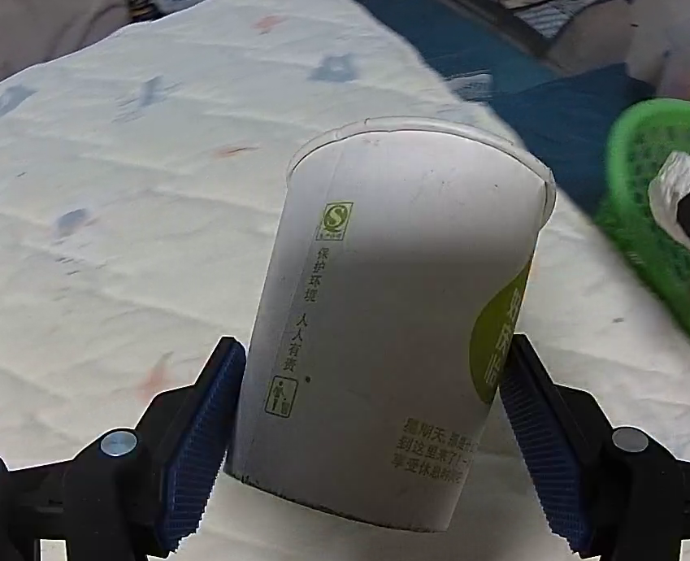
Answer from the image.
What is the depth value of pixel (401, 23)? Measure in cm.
101.9 centimetres
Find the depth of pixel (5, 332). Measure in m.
0.234 metres
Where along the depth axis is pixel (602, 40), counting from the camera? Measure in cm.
84.5 centimetres
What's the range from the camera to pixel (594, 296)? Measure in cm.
25.0 centimetres
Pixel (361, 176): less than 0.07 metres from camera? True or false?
false
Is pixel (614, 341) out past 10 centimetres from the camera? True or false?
true
